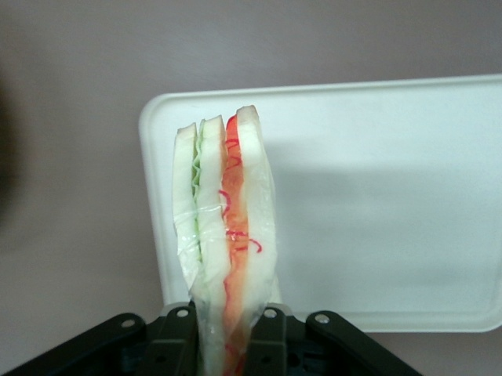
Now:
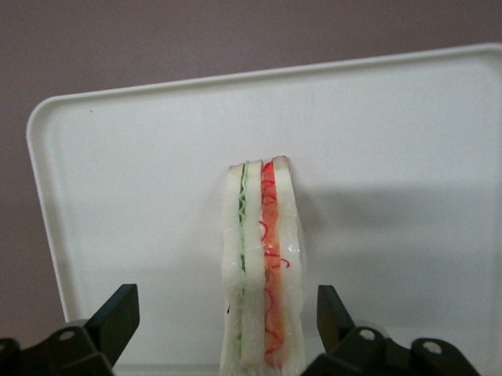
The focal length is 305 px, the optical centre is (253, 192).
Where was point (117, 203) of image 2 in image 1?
hidden
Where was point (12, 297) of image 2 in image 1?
[114, 257]
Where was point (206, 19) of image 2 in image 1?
[301, 37]
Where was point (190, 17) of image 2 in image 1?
[288, 34]
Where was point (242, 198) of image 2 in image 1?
moved
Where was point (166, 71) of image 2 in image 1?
[263, 77]
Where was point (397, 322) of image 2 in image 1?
[429, 283]
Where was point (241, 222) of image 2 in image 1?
moved
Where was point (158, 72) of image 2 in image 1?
[256, 77]
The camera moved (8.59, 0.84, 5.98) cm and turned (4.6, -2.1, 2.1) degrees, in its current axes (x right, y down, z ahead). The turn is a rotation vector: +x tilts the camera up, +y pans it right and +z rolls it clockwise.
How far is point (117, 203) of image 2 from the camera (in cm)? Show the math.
Same point in image 1: hidden, so can't triangulate
Estimated depth ≈ 26.2 cm
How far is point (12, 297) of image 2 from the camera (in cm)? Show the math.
Same point in image 1: (114, 257)
Lens distortion: small
With the camera's turn undone = (114, 257) rotated by (-4.6, 2.1, -2.1) degrees = (127, 287)
Disparity in x = 127 − 12 = 115 px
Pixels from centre = 127 − 253 = -126 px
Depth = (focal length × move right − pixels from centre × move ahead) / disparity = (305 × 8.59 − (-126) × 5.98) / 115 = (2619.95 − (-753.48)) / 115 = 3373.43 / 115 = 29.3 cm
